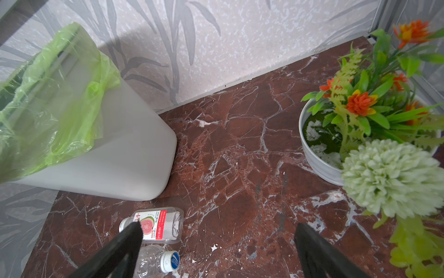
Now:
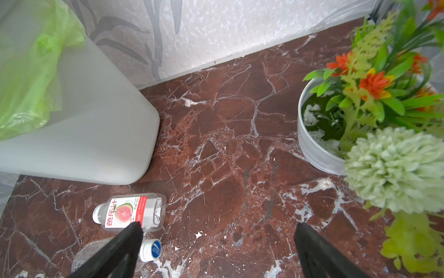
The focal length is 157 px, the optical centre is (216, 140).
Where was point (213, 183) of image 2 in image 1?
[226, 197]
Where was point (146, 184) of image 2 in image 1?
[165, 200]
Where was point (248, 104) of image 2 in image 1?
[256, 122]
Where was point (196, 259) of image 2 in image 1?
[212, 272]
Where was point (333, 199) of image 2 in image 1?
[345, 211]
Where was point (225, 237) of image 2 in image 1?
[239, 250]
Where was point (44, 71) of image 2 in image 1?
[93, 107]
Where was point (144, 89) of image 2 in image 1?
[163, 113]
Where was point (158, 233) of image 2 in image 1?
[176, 246]
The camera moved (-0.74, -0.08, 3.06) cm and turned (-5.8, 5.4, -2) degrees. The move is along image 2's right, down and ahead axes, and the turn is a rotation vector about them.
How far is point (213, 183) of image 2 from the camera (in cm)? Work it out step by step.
Match in image 1: (226, 197)
Lens distortion: small
With the camera's turn undone = (226, 197) rotated by (5.8, -5.4, 2) degrees = (209, 180)
Disparity in x = 209 - 213 = -4 px, too small to triangulate
Estimated depth ≈ 31.9 cm
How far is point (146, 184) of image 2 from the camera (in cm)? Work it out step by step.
Match in image 1: (165, 200)
Lens distortion: small
With the camera's turn undone = (165, 200) rotated by (5.8, -5.4, 2) degrees = (148, 182)
Disparity in x = 148 - 146 = 2 px, too small to triangulate
Estimated depth ≈ 37.0 cm
